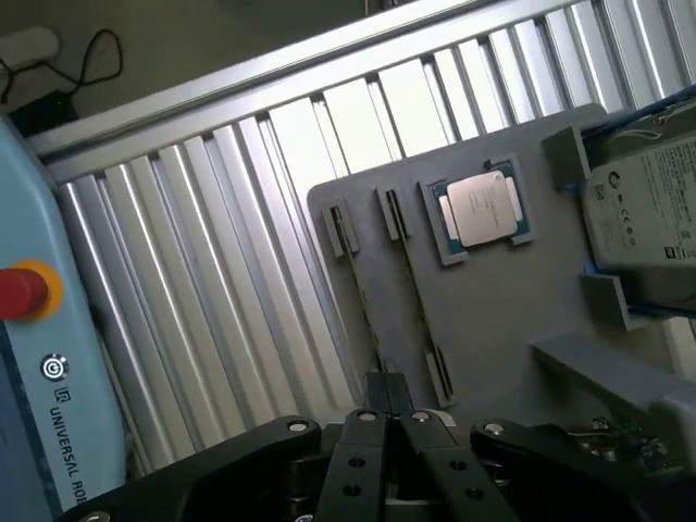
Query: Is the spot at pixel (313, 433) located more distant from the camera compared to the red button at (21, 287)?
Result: No
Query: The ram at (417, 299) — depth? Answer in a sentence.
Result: Its depth is about 289 millimeters.
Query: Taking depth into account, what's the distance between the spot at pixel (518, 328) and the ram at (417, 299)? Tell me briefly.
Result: About 72 millimeters.
